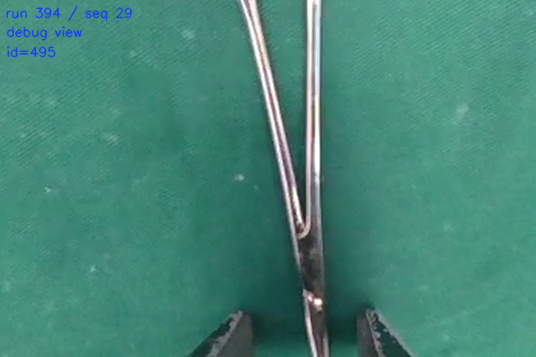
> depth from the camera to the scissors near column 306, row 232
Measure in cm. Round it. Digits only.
14
